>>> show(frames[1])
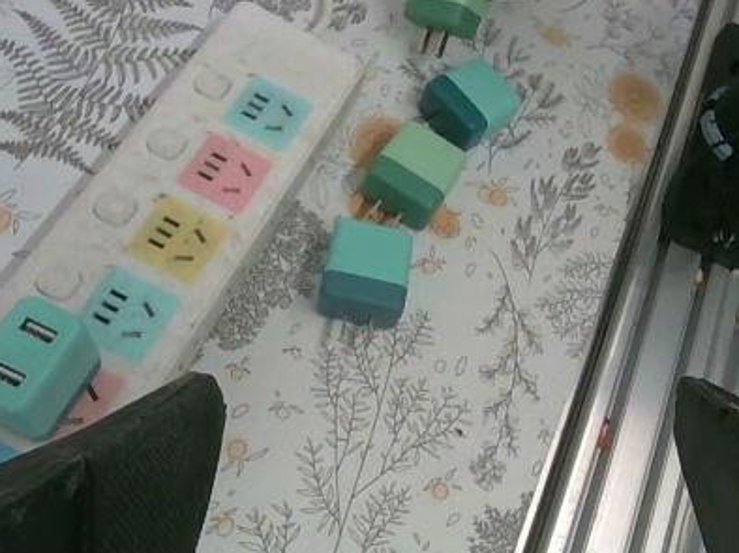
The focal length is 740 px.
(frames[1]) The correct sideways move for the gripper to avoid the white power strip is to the right.
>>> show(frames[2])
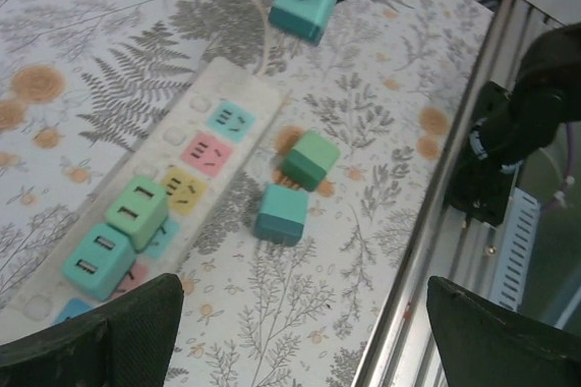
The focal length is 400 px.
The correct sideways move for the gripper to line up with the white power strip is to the left.
